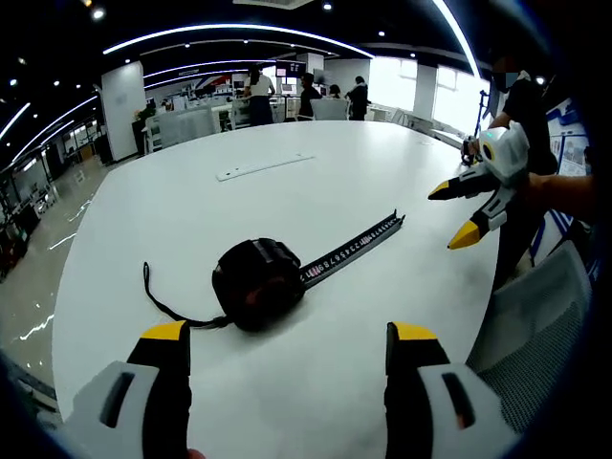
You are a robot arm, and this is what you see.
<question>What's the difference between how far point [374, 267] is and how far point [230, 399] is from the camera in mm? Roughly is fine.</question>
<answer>133</answer>
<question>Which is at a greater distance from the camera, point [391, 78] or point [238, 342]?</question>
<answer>point [391, 78]</answer>
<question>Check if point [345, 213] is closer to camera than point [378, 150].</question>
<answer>yes</answer>
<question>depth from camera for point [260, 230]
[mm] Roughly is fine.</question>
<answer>316</answer>
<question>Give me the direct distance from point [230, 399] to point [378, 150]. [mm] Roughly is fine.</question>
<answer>863</answer>
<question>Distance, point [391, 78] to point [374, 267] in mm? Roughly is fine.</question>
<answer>6709</answer>
